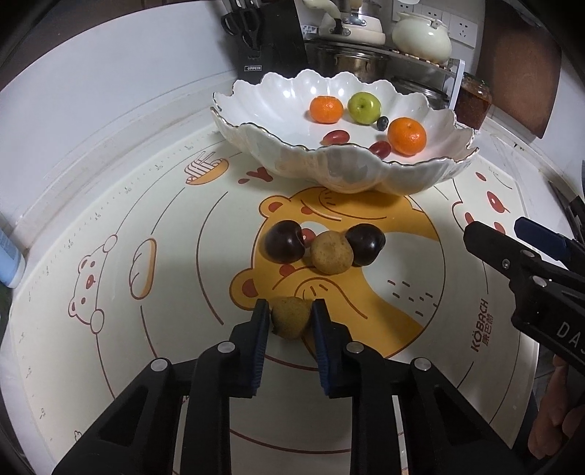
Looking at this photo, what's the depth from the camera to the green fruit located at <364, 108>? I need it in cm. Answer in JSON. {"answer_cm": 24.4}
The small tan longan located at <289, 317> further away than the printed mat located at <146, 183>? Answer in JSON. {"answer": false}
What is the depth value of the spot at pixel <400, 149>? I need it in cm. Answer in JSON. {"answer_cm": 21.3}
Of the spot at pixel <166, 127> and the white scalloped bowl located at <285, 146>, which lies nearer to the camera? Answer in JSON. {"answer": "white scalloped bowl located at <285, 146>"}
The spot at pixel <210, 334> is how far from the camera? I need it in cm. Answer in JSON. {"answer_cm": 12.1}
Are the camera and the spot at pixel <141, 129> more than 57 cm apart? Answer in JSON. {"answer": false}
